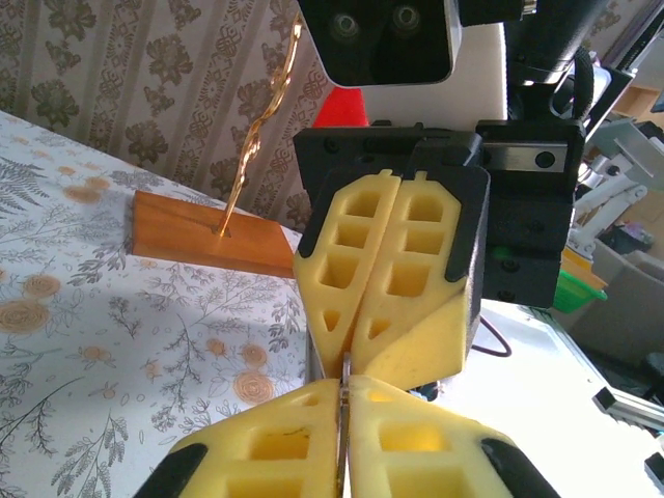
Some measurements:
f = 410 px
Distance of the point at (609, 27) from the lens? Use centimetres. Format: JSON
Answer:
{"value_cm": 66}
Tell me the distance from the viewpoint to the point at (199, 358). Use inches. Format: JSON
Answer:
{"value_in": 15}
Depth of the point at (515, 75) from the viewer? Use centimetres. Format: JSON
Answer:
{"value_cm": 18}
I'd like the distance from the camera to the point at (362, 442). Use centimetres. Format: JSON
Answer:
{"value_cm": 6}
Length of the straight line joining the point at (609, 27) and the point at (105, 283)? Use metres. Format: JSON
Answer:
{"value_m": 0.83}
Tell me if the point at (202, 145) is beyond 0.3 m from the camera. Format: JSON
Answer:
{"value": true}
